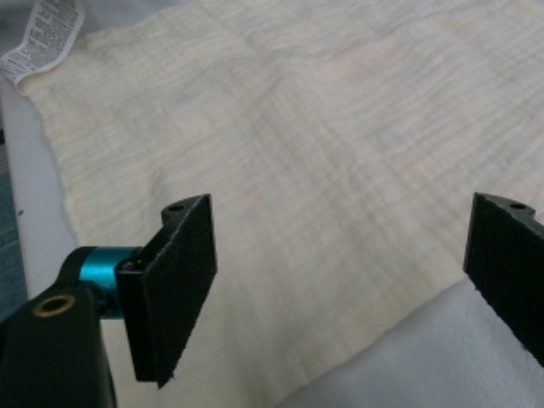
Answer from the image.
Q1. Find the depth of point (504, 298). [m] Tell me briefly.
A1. Its depth is about 0.080 metres.

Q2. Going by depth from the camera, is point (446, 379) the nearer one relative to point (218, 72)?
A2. yes

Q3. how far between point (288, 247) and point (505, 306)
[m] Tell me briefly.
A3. That's roughly 0.083 metres.

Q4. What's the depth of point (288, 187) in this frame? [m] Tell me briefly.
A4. Depth: 0.167 metres.

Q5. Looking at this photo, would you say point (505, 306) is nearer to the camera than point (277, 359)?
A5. yes

